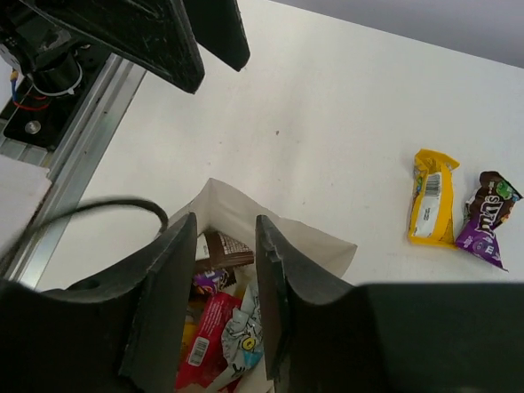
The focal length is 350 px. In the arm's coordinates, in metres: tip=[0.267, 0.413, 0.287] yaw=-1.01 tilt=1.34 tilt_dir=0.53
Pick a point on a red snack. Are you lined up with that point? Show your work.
Red snack: pixel (205, 362)
Where the gripper would land if it went straight down: (210, 292)
Gap right in the image ≈ -0.002 m
Gap up in the image ≈ -0.058 m
Image right, in the arm's axes = (cos(yaw), sin(yaw)) = (cos(-1.01), sin(-1.01)) = (0.532, -0.847)
Image up, in the arm's axes = (-sin(yaw), cos(yaw)) = (0.847, 0.532)
Move = gap right × image right + gap up × image up = -0.002 × (0.532, -0.847) + (-0.058) × (0.847, 0.532) = (-0.050, -0.029) m
Target = tip + move = (0.267, 0.413) + (-0.050, -0.029) = (0.217, 0.384) m
Length of the move = √((-0.050)² + (-0.029)²) = 0.058 m
Lined up (within 0.02 m)? 0.058 ≥ 0.02, so no
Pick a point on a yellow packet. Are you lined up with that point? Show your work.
Yellow packet: pixel (432, 211)
Where the gripper would land if it went straight down: (210, 292)
Gap right in the image ≈ 0.263 m
Gap up in the image ≈ 0.104 m
Image right, in the arm's axes = (cos(yaw), sin(yaw)) = (cos(-1.01), sin(-1.01)) = (0.532, -0.847)
Image up, in the arm's axes = (-sin(yaw), cos(yaw)) = (0.847, 0.532)
Move = gap right × image right + gap up × image up = 0.263 × (0.532, -0.847) + 0.104 × (0.847, 0.532) = (0.228, -0.167) m
Target = tip + move = (0.267, 0.413) + (0.228, -0.167) = (0.495, 0.246) m
Length of the move = √(0.228² + (-0.167)²) = 0.283 m
Lined up (within 0.02 m)? 0.283 ≥ 0.02, so no
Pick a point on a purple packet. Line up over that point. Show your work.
Purple packet: pixel (487, 210)
Where the gripper would land if it went straight down: (210, 292)
Gap right in the image ≈ 0.344 m
Gap up in the image ≈ 0.112 m
Image right, in the arm's axes = (cos(yaw), sin(yaw)) = (cos(-1.01), sin(-1.01)) = (0.532, -0.847)
Image up, in the arm's axes = (-sin(yaw), cos(yaw)) = (0.847, 0.532)
Move = gap right × image right + gap up × image up = 0.344 × (0.532, -0.847) + 0.112 × (0.847, 0.532) = (0.278, -0.232) m
Target = tip + move = (0.267, 0.413) + (0.278, -0.232) = (0.545, 0.181) m
Length of the move = √(0.278² + (-0.232)²) = 0.362 m
Lined up to begin with (within 0.02 m)? 0.362 ≥ 0.02, so no
